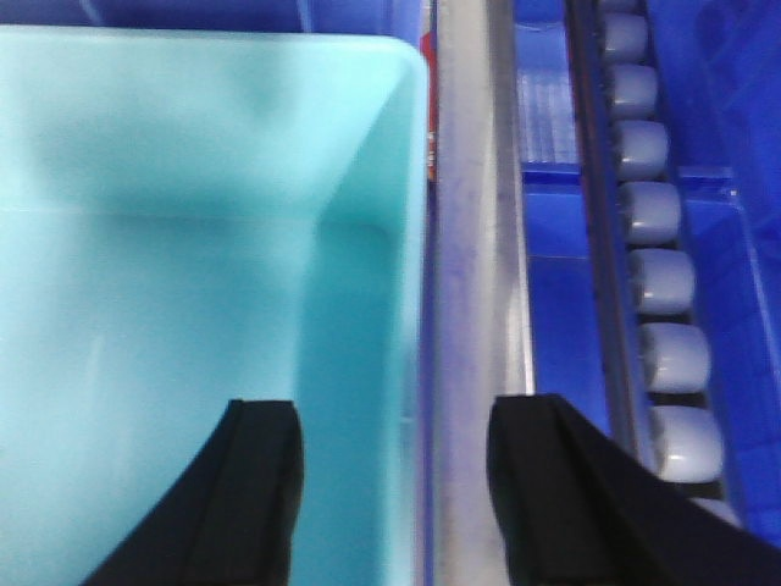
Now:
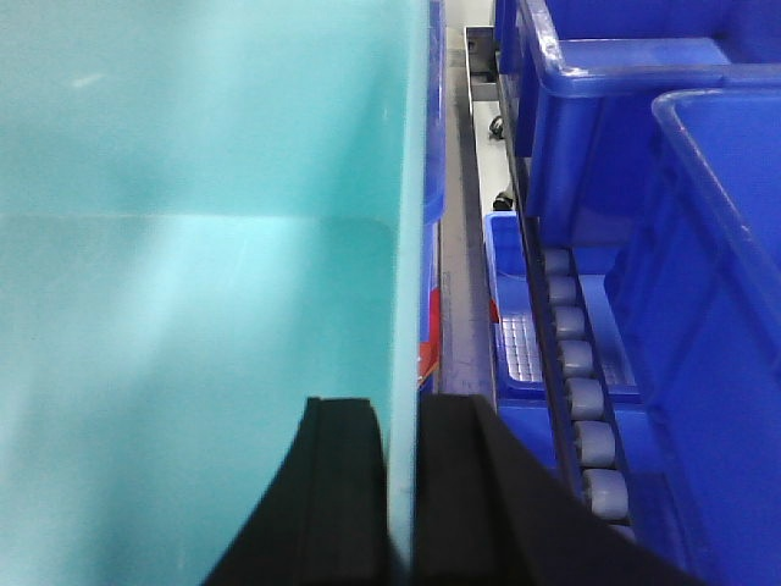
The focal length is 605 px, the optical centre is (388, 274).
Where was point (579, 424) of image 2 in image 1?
[642, 253]
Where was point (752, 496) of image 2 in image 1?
out of view
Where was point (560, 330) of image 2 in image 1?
[620, 102]
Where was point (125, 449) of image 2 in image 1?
out of view
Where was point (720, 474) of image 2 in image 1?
out of view
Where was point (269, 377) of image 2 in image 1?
out of view
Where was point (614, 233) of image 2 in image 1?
out of view
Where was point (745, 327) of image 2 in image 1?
out of view
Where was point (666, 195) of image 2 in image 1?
out of view
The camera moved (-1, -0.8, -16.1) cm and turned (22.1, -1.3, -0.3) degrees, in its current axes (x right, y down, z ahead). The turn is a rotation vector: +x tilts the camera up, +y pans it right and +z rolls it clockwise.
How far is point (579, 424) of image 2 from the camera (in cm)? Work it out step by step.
Same point in image 1: (642, 253)
Lens distortion: small
With the camera's turn undone = (642, 253) rotated by (-22.1, 1.3, 0.3) degrees = (675, 498)
Disparity in x = 675 - 579 = 96 px
Pixels from centre = 675 - 388 = 287 px
Depth = (focal length * move right - pixels from centre * move ahead) / disparity = (605 * (-1) - 287 * (-16.1)) / 96 = (-605 - (-4620.7)) / 96 = 4015.7 / 96 = 41.8 cm
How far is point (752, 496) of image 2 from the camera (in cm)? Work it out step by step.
Same point in image 1: out of view, so can't triangulate
Depth ≈ 29.2 cm
